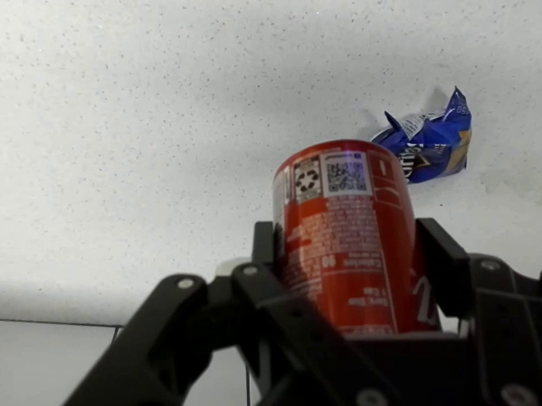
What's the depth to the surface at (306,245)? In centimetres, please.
14.3 cm
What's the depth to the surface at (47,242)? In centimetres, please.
53.9 cm
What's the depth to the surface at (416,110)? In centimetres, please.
47.3 cm
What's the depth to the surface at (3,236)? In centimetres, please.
53.0 cm
